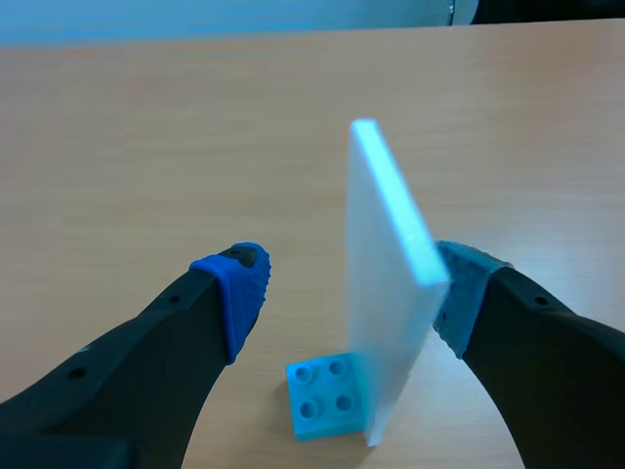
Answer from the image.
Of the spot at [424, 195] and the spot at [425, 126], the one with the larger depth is the spot at [425, 126].
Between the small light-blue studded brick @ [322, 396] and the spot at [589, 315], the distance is 0.157 metres.
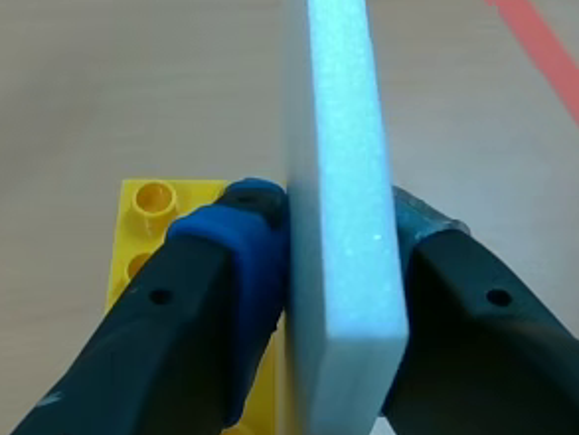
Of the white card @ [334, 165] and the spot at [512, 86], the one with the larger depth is the spot at [512, 86].
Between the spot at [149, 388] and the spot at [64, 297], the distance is 0.190 metres.
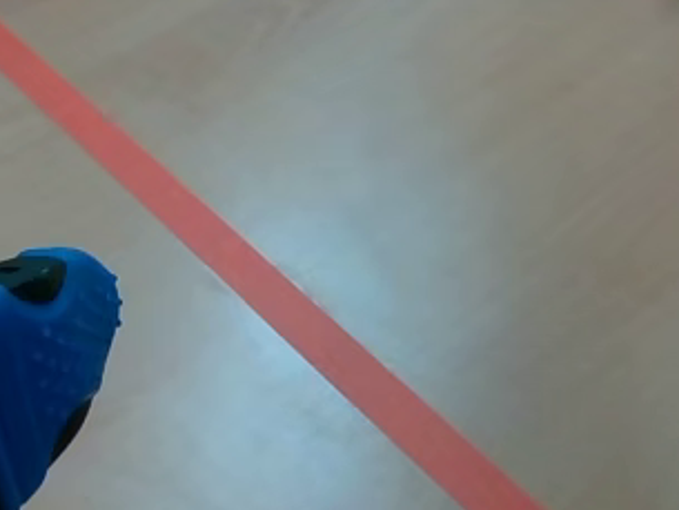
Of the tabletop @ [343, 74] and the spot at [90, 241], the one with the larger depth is the tabletop @ [343, 74].
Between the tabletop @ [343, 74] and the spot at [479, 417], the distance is 0.193 metres.
